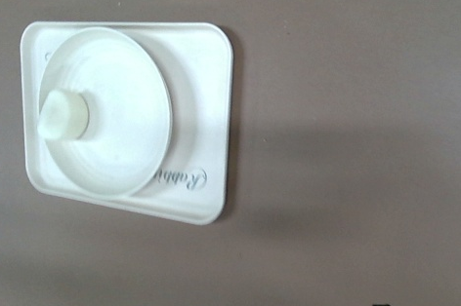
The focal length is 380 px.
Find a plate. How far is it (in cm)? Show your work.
Location: (102, 65)
Opposite edges: (85, 29), (126, 195)
Span in pixels = √((126 - 85)² + (195 - 29)²) = 171 px
True span ≈ 20.0 cm
Distance from the camera = focal length · true span / span in pixels = 380 · 20.0 / 171 = 44.4 cm
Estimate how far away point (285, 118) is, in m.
0.39
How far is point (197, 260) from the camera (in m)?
0.45
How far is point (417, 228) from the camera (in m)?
0.36
